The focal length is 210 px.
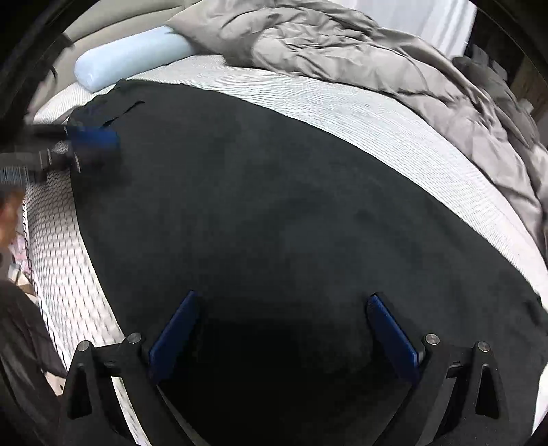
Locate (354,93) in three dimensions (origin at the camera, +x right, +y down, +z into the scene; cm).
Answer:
(16.3, -32.7, 38.0)

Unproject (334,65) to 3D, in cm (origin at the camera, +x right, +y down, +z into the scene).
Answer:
(12.4, -41.4, 37.2)

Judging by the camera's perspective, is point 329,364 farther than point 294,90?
No

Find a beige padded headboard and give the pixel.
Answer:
(113, 25)

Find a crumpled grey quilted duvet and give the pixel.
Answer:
[342, 47]

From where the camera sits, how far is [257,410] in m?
0.092

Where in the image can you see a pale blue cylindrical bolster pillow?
(130, 58)

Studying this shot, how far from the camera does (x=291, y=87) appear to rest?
0.355 m

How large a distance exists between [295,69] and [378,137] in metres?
0.295

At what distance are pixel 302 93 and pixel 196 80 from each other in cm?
24.2

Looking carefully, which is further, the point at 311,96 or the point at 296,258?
the point at 311,96

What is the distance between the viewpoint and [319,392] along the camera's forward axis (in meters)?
0.099

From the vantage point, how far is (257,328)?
0.116 m

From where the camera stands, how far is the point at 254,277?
12.6 centimetres

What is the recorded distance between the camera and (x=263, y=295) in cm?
12.4

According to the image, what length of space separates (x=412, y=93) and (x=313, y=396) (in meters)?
0.613

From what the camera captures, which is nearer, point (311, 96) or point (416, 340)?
point (416, 340)

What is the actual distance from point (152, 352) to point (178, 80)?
0.540 m

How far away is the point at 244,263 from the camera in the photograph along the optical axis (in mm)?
127

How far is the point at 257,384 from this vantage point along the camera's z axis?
0.100m
